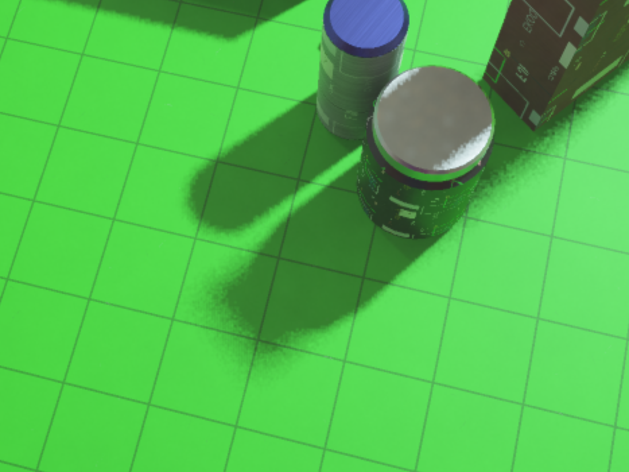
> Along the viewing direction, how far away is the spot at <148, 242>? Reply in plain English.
From the viewpoint of this photo, the spot at <148, 242> is 78.6 cm away.
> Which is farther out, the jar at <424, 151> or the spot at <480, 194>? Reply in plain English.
Comparing how far the jar at <424, 151> and the spot at <480, 194> are from the camera, the farther is the spot at <480, 194>.
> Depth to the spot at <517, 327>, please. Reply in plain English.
The spot at <517, 327> is at a depth of 77.6 cm.
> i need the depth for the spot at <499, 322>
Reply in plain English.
Seen from the camera, the spot at <499, 322> lies at a depth of 77.6 cm.
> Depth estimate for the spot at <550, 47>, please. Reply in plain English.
In this image, the depth of the spot at <550, 47> is roughly 72.8 cm.
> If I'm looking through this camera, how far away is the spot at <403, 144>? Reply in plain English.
From the lens, the spot at <403, 144> is about 68.6 cm away.
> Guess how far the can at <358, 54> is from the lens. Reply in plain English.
Relative to the camera, the can at <358, 54> sits at a depth of 69.1 cm.
